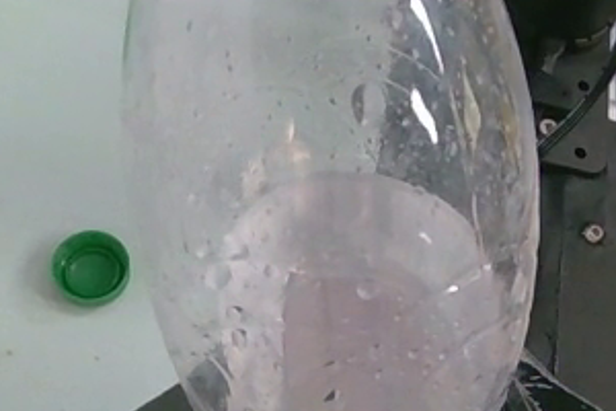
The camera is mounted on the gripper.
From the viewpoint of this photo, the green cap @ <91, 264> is 0.334 m away.
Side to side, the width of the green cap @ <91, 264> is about 0.030 m.
